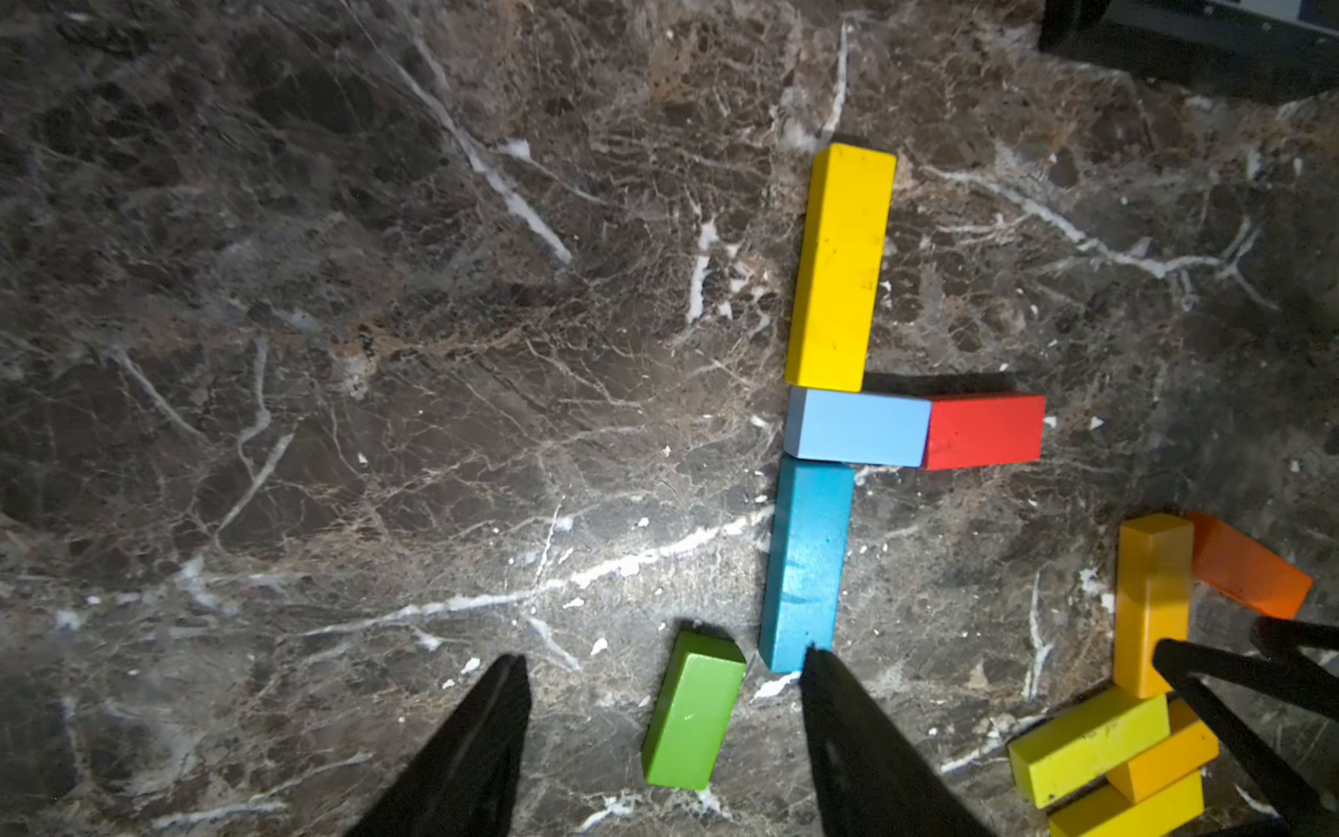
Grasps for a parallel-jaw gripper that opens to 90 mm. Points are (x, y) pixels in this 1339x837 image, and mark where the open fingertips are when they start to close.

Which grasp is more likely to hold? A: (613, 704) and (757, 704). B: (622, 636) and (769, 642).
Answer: A

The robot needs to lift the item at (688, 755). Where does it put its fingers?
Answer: [[635, 694], [741, 713]]

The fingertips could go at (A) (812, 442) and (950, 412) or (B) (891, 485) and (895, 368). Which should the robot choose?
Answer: B

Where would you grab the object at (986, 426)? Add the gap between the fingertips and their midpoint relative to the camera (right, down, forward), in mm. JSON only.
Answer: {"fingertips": [[880, 505], [886, 345]], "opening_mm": 69, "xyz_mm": [102, 9, 213]}

